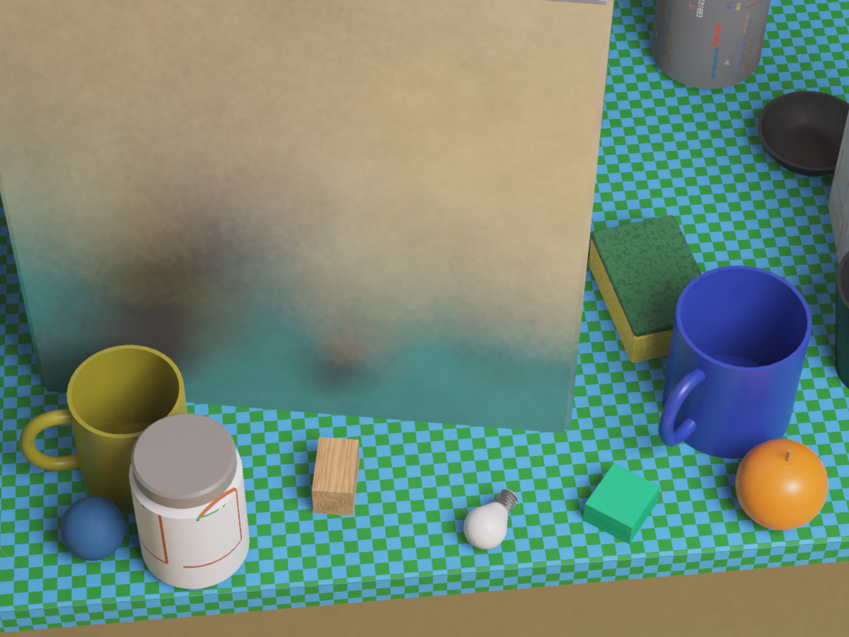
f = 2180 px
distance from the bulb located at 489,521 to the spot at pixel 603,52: 1.2 ft
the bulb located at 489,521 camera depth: 4.7 ft
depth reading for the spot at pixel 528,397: 4.9 ft
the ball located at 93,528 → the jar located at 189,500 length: 0.3 ft
